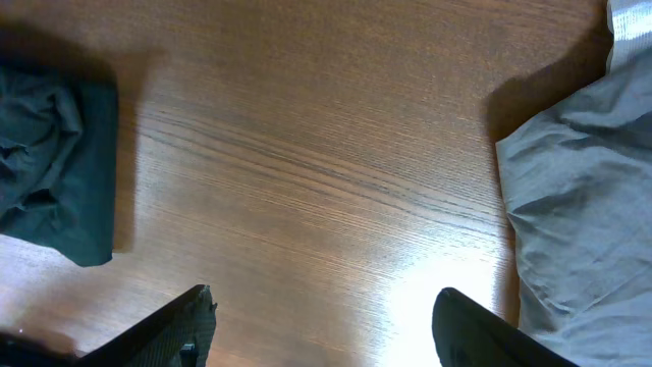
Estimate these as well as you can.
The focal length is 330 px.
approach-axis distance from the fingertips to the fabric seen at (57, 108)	210 mm
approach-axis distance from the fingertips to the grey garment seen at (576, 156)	151 mm
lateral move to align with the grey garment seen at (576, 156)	181 mm right
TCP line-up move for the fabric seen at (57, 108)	230 mm left; 12 mm up
